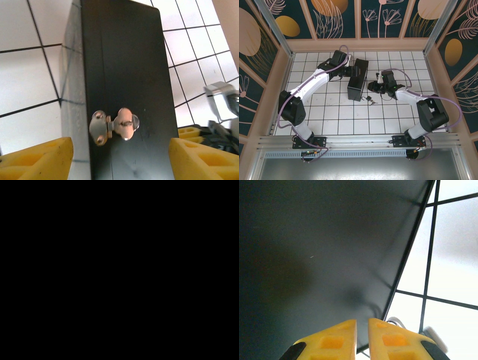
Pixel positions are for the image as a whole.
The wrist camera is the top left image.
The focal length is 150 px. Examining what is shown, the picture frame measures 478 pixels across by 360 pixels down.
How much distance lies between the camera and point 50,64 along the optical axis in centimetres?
26.6

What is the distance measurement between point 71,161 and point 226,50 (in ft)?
2.03

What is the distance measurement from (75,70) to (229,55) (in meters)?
0.59

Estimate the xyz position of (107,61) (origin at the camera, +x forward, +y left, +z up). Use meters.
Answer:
(0.116, 0.009, 0.023)

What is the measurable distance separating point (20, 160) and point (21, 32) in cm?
26.1

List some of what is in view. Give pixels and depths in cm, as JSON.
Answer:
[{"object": "box", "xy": [127, 67], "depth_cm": 12.4}, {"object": "silver hasp", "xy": [114, 125], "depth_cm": 10.6}]

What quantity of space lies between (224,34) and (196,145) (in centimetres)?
61.6

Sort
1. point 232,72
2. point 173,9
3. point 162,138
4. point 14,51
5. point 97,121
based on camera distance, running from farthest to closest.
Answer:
point 232,72 > point 173,9 > point 14,51 > point 162,138 > point 97,121

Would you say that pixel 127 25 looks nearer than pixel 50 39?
Yes

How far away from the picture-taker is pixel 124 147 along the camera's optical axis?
0.11m

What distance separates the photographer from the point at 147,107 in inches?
4.96

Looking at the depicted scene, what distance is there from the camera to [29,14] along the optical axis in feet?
0.87

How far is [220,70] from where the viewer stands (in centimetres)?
48.1

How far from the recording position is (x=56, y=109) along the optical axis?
0.26 meters

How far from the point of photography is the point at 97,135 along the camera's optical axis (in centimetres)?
10.1

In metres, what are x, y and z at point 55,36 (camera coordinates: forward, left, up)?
(0.278, 0.120, 0.102)

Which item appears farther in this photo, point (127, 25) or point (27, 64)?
point (27, 64)

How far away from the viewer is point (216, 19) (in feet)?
1.71
